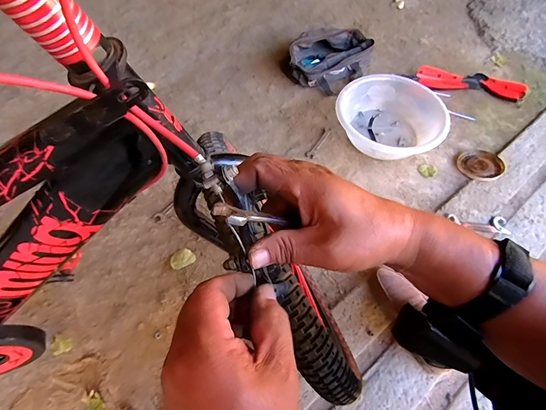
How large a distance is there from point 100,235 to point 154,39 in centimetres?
83.6

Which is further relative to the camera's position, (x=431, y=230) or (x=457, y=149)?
(x=457, y=149)

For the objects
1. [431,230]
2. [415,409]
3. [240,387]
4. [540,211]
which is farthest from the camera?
[540,211]

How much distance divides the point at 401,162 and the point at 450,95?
1.240ft

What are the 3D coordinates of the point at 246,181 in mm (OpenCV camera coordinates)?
(-20, -18, 240)

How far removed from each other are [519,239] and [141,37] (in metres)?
1.440

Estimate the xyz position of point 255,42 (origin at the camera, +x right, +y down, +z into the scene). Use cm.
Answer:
(-6.8, -64.5, 127.8)

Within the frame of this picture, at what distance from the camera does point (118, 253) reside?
83.9 centimetres

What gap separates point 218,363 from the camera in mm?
172

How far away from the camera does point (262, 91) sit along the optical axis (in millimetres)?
1167

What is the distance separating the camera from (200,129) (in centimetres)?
104.2

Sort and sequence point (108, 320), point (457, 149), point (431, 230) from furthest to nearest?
point (457, 149), point (108, 320), point (431, 230)

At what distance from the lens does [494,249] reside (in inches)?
9.34

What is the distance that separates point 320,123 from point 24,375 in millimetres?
1020

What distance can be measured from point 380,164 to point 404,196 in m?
0.135

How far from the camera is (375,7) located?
1.474 meters

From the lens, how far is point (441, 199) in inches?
36.29

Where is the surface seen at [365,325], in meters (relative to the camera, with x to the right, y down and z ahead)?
(0.218, 0.284, 0.755)

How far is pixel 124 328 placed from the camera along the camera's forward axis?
768 mm

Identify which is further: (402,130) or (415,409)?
(402,130)

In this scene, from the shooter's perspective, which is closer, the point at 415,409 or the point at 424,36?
the point at 415,409

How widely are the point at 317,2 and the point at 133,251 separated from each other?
1334 millimetres

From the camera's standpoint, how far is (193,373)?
0.171 meters
